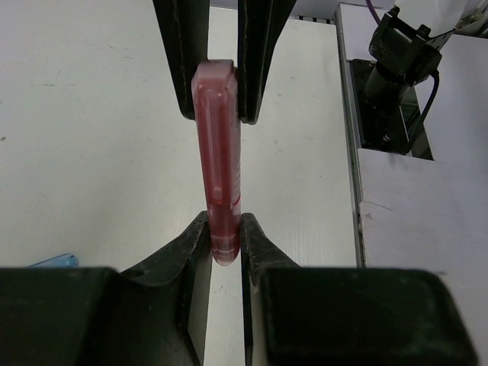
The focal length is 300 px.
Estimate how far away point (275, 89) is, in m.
0.49
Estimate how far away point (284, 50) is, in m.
0.55
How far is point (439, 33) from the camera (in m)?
0.36
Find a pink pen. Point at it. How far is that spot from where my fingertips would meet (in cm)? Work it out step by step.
Where the fingertips would meet: pixel (227, 219), depth ≈ 14.9 cm
Pink pen: pixel (214, 83), depth ≈ 8.2 cm
Ahead = object depth − fingertip depth = 8.2 − 14.9 = -6.7 cm
Right of the fingertips ≈ -0.1 cm
Down from the fingertips ≈ -4.5 cm
Straight-line distance = √(ahead² + right² + down²) = √((-6.7)² + (-0.1)² + (-4.5)²) = 8.1 cm
